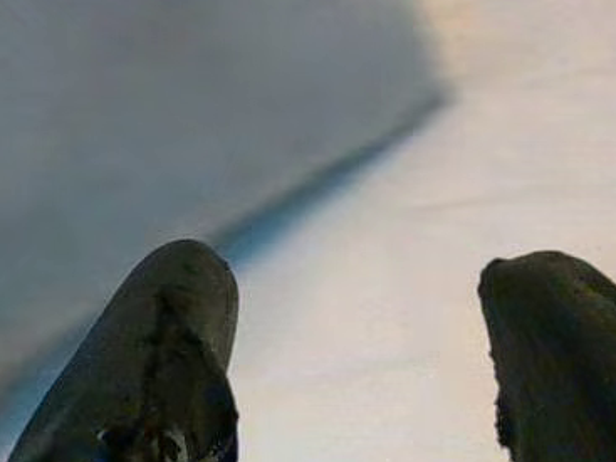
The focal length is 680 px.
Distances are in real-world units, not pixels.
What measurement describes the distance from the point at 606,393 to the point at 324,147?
0.261 metres

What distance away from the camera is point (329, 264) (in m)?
0.352

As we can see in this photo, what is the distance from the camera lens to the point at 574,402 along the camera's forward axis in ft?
0.223

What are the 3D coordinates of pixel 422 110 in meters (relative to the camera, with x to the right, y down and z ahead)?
(0.062, -0.065, 0.370)

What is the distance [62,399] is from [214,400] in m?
0.015

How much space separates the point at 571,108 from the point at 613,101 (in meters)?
0.026

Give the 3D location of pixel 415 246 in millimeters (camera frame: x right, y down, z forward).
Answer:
(55, 8, 351)

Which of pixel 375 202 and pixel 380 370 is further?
pixel 375 202

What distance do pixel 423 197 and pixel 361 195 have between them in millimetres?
35

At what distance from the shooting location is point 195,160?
273mm

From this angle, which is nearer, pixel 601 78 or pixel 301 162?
pixel 301 162

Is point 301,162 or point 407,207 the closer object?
point 301,162

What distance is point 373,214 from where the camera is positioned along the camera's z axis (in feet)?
1.223

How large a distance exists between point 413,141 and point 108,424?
363 mm

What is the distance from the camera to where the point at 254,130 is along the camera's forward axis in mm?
287

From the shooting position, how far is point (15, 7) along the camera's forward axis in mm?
236

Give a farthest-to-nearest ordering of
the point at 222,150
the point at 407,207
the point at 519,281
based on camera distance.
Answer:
the point at 407,207, the point at 222,150, the point at 519,281

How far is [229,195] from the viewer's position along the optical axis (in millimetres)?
289

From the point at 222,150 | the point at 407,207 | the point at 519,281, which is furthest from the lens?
the point at 407,207

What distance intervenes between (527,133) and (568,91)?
1.95 inches

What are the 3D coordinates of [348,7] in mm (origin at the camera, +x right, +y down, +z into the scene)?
(18, -101, 308)

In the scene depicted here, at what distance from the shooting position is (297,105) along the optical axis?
29.9 cm

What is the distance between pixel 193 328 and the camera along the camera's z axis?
0.076m
